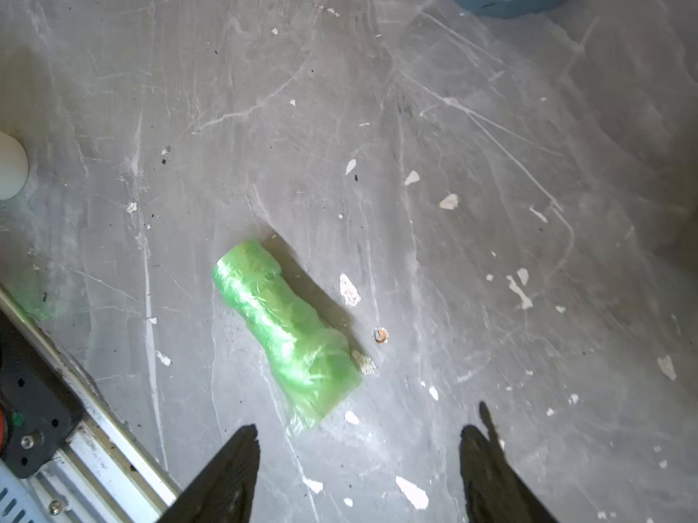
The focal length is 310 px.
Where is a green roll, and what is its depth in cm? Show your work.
Pixel: (305, 349)
Edges: (246, 242), (331, 410)
Size in the image = √((331 - 246)² + (410 - 242)²) = 188 px
True size ≈ 11.3 cm
Depth = focal length × true size / size in the image = 310 × 11.3 / 188 = 18.6 cm
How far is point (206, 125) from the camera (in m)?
0.235
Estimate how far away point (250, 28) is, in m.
0.231
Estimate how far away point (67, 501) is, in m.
0.244
